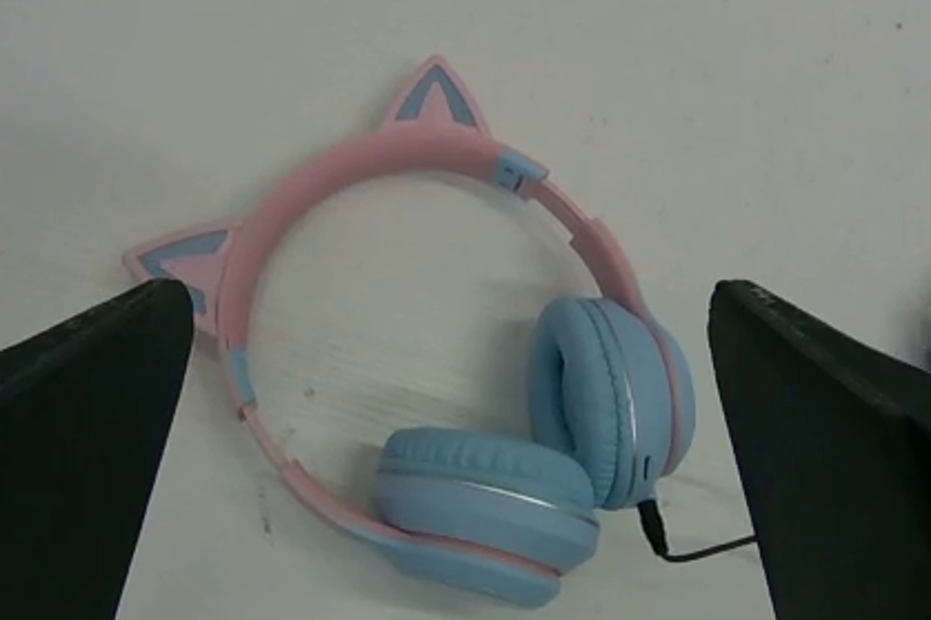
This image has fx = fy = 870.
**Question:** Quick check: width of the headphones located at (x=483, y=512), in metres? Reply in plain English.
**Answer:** To fit around the headphones located at (x=483, y=512), the fingers should spread 0.176 m.

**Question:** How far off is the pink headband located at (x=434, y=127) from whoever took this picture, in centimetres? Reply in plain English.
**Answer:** The pink headband located at (x=434, y=127) appears at a camera distance of 39.8 cm.

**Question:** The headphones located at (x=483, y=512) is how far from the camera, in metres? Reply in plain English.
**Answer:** The headphones located at (x=483, y=512) appears at a camera distance of 0.305 m.

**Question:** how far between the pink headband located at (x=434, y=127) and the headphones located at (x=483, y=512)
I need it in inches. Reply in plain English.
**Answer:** The actual distance between the pink headband located at (x=434, y=127) and the headphones located at (x=483, y=512) is close to 6.8 in.

